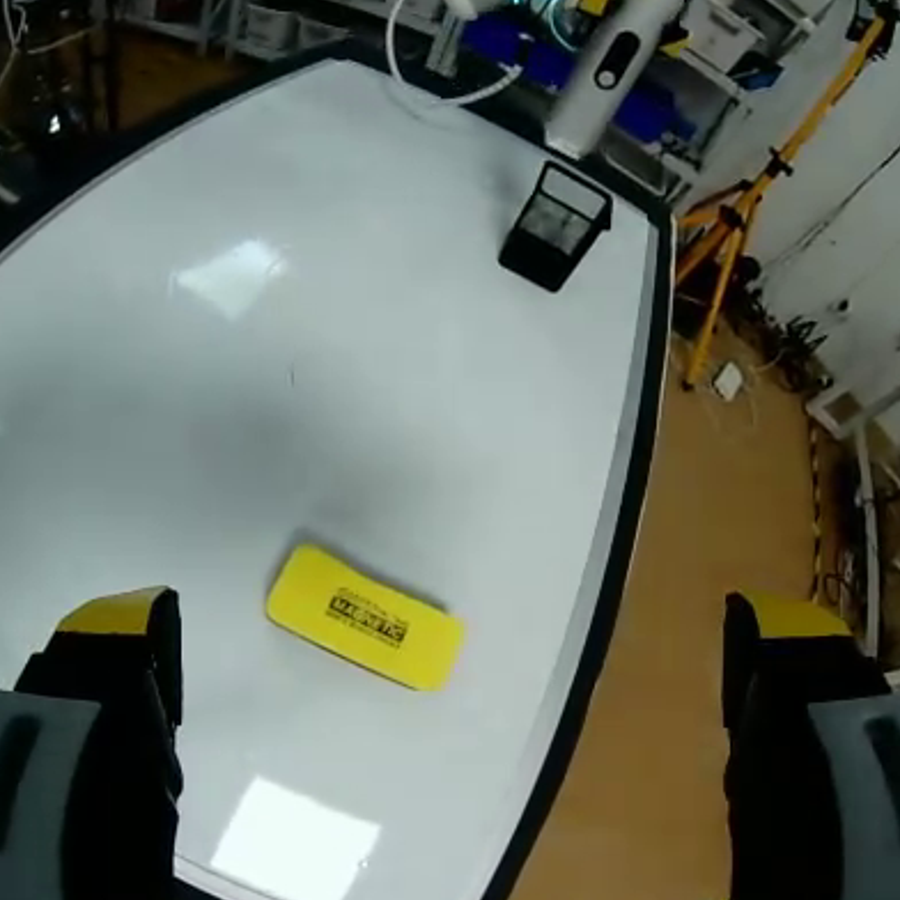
The holder at x=549, y=230 is approximately 7.2 centimeters in width.
Relative to the camera, the holder at x=549, y=230 sits at a depth of 43.7 centimeters.
Between the holder at x=549, y=230 and the probe at x=600, y=58, the distance is 17.4 centimeters.
